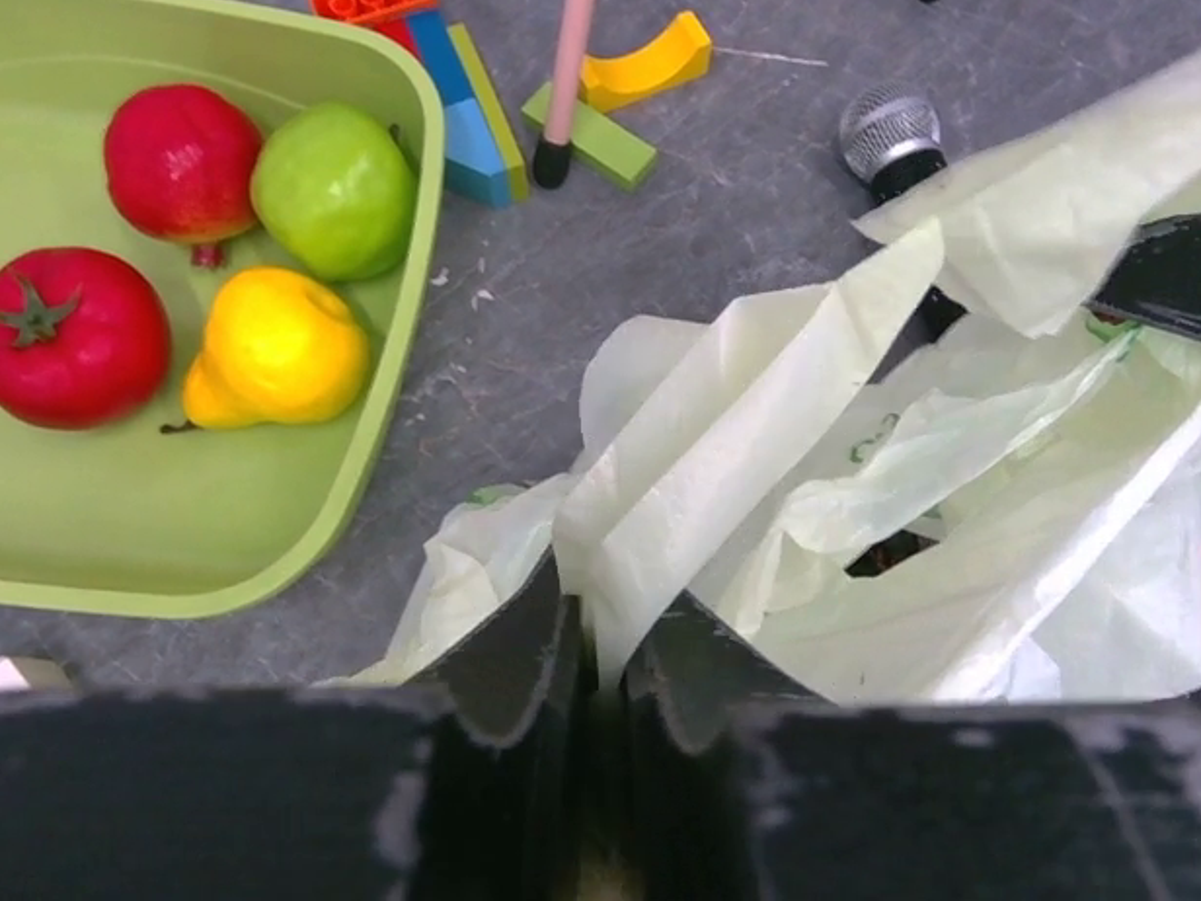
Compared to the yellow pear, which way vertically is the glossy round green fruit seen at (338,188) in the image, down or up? up
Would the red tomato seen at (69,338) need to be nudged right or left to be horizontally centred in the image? right
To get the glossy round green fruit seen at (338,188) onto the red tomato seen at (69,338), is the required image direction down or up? down
